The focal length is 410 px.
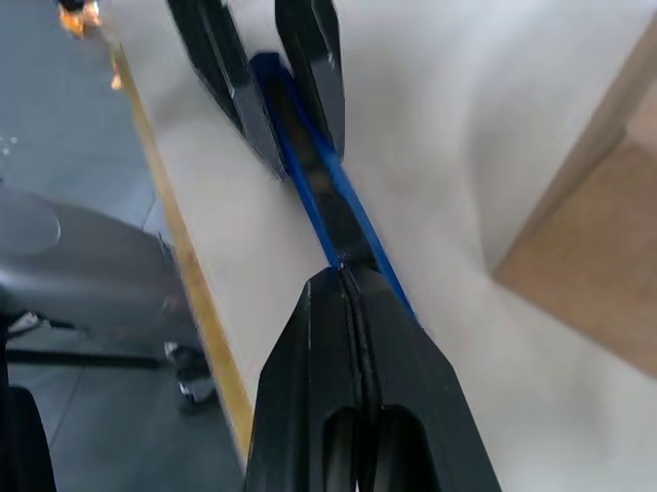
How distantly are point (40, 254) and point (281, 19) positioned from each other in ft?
0.818

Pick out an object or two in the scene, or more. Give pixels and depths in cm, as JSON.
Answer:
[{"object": "cutter", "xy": [317, 185], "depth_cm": 11.5}]

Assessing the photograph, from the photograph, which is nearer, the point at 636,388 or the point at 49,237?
the point at 636,388

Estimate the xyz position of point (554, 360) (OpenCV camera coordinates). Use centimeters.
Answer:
(5.9, 3.0, 10.1)

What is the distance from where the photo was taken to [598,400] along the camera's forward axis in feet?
0.315

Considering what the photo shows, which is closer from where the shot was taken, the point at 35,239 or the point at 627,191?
the point at 627,191

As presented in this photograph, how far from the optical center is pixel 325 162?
119 millimetres

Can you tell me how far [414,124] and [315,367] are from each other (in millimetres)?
103

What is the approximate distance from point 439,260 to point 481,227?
17 mm

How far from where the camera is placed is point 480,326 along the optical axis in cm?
10.5

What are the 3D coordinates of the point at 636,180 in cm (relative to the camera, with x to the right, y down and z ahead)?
(4.9, -1.0, 6.2)

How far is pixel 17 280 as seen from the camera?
261 mm

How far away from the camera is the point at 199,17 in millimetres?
105

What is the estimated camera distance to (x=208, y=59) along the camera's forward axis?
0.108 metres

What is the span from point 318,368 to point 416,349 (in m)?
0.016

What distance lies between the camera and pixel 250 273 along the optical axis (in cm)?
11.9

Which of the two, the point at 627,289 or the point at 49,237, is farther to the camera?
the point at 49,237

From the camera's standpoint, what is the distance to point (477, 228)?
11.9cm
